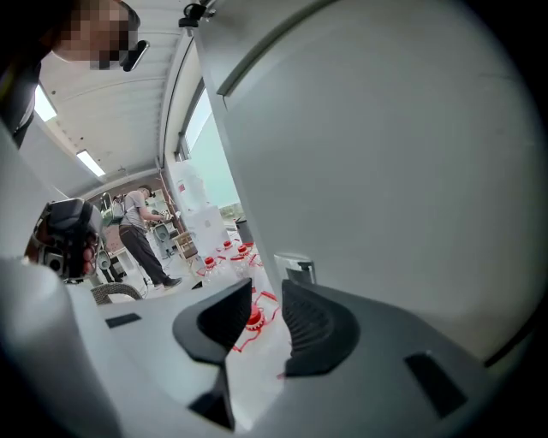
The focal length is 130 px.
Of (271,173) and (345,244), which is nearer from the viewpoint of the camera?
(345,244)

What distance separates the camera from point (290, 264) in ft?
0.386

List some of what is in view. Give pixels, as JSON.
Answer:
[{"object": "locker door", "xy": [385, 155]}]

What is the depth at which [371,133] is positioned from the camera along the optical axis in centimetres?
4.6

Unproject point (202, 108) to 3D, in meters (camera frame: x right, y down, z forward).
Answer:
(-1.006, -1.696, 1.496)

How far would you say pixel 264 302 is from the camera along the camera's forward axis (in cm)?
43.8

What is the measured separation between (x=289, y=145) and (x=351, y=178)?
45mm

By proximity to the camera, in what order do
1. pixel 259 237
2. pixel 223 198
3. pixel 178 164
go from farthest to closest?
pixel 223 198 > pixel 178 164 > pixel 259 237

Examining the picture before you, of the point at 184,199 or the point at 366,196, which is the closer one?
the point at 366,196

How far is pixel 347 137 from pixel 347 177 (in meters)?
0.021

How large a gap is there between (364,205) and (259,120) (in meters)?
0.095

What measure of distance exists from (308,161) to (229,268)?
96.8cm

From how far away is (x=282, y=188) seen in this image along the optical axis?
99mm

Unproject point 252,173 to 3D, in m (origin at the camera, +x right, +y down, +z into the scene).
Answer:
(-0.015, -0.043, 0.117)

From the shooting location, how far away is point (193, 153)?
221.7cm

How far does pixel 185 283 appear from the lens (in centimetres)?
161.5

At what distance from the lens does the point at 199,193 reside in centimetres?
112.4

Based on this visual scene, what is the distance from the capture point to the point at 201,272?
859 millimetres
